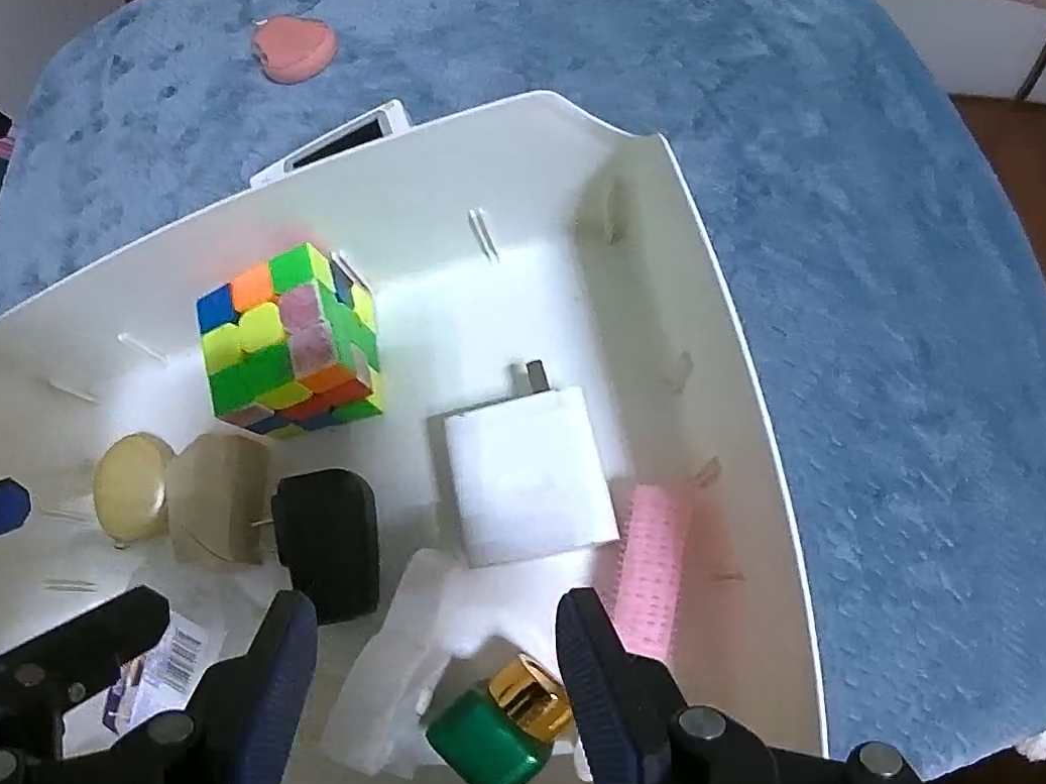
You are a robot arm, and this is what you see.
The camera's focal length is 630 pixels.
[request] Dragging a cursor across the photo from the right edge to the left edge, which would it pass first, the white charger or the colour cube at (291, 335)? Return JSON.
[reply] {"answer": "the white charger"}
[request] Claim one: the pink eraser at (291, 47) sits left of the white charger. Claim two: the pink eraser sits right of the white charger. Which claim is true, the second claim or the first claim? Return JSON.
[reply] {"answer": "the first claim"}
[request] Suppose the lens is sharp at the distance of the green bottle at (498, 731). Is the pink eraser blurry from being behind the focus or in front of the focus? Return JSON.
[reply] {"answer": "behind the focus"}
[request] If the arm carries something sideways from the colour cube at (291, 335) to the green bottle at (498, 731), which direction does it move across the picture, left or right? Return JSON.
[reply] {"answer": "right"}
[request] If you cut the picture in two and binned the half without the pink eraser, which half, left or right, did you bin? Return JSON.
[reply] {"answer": "right"}
